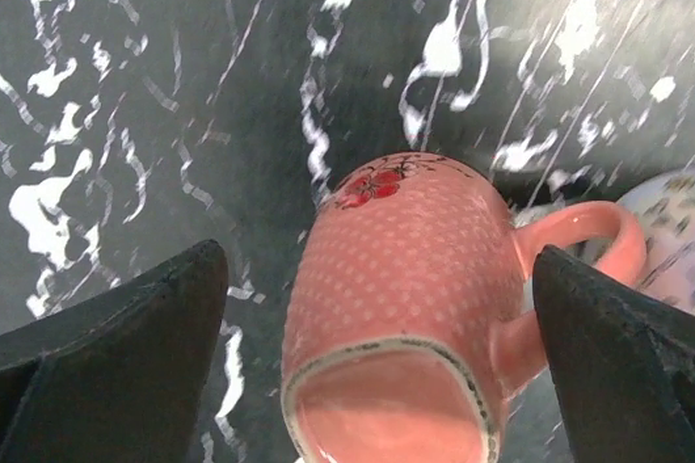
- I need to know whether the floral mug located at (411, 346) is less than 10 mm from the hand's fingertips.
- no
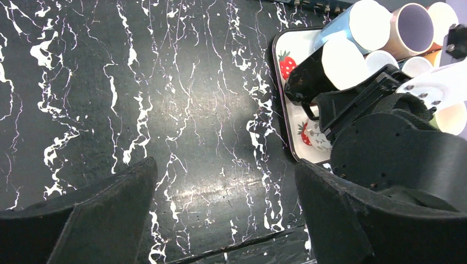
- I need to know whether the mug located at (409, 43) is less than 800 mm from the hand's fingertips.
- yes
